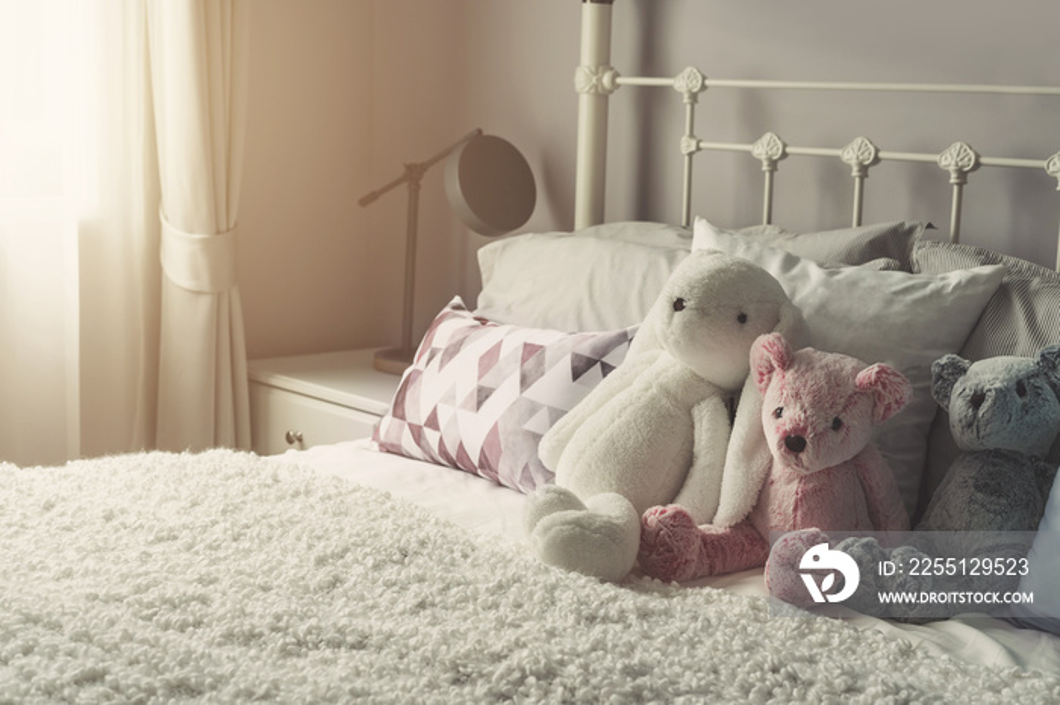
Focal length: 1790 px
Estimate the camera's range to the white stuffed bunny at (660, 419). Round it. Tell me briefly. I'd estimate 1.9 metres.
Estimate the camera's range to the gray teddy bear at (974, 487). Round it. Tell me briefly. I'd estimate 1.8 metres.
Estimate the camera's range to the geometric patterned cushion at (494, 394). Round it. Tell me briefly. I'd estimate 2.2 metres.
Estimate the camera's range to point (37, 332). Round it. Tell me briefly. I'd estimate 2.7 metres.
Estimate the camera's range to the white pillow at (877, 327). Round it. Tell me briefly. I'd estimate 2.0 metres.
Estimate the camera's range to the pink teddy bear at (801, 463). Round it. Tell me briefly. I'd estimate 1.8 metres.
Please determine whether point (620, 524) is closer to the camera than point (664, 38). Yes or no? Yes
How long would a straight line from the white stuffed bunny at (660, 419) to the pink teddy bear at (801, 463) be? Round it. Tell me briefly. About 0.2 metres, straight-line.
